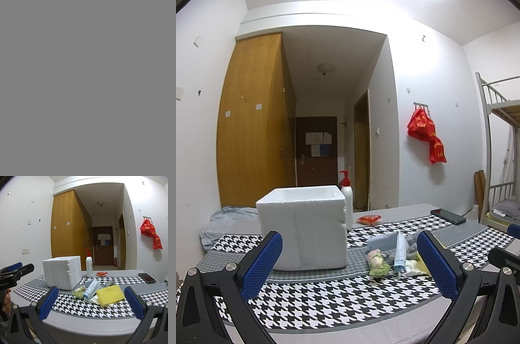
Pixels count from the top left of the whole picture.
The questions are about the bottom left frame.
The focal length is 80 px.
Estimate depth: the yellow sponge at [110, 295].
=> about 0.266 meters
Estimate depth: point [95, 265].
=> about 4.101 meters
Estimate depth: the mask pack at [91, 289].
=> about 0.306 meters
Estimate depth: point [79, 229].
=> about 2.032 meters
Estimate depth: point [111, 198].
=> about 1.841 meters
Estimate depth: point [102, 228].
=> about 3.817 meters
